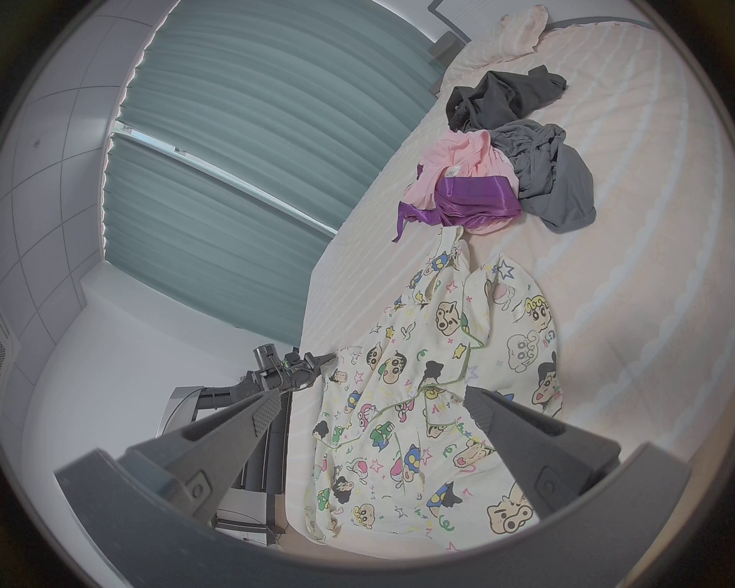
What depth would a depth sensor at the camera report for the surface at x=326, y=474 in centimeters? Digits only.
32.8

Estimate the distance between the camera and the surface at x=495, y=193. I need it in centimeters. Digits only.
21.7

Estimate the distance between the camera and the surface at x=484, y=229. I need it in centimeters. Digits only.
27.8

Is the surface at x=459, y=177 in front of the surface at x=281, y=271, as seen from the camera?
yes

